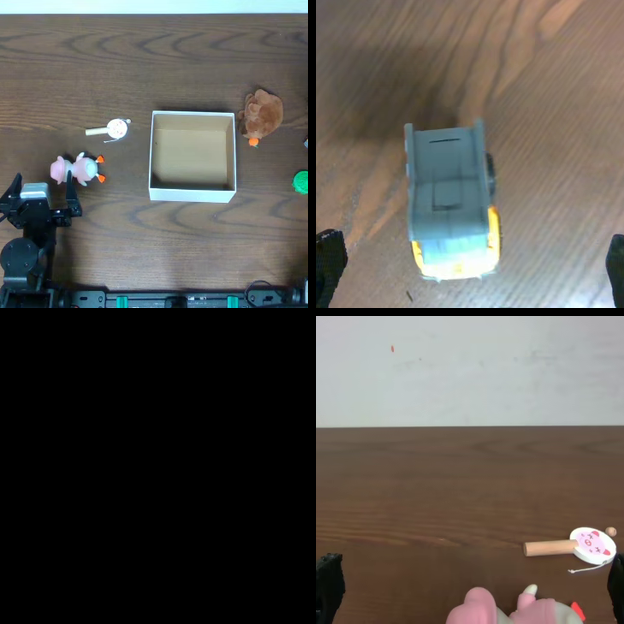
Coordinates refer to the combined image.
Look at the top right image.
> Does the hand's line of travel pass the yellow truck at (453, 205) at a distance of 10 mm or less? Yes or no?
No.
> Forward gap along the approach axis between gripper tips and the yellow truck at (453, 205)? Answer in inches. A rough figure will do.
2
